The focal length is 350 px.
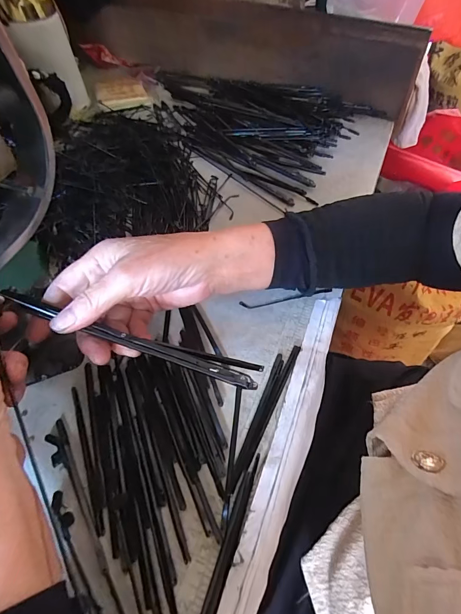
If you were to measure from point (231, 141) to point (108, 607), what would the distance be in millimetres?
452

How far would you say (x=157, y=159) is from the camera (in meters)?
0.427

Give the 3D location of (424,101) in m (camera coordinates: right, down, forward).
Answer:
(0.360, -0.381, 0.580)

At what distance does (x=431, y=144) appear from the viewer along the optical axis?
0.765 m

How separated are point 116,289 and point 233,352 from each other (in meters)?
0.108

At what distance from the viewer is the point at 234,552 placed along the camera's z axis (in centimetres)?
22.4

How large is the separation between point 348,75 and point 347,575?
609 millimetres

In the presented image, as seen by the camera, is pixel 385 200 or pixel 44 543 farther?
pixel 385 200

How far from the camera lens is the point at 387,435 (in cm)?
22.5

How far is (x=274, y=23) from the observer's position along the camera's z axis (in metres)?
0.472

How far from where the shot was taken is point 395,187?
73.2 centimetres

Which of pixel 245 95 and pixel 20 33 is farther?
pixel 245 95

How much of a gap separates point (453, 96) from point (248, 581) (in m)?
1.625

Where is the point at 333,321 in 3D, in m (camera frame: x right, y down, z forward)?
(0.092, 0.011, 0.304)

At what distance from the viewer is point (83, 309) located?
240mm

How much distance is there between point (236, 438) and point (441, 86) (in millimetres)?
1580

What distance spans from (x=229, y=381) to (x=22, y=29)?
0.490 metres

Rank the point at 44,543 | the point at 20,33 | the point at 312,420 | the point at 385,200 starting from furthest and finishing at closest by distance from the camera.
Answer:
the point at 20,33 > the point at 385,200 > the point at 312,420 > the point at 44,543

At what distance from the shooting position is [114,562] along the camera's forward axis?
22.5 centimetres

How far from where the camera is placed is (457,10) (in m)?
0.599

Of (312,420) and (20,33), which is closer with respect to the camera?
(312,420)

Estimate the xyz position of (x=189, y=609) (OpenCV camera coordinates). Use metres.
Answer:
(-0.020, 0.164, 0.212)

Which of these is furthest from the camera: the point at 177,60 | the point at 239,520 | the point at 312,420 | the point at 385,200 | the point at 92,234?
the point at 177,60
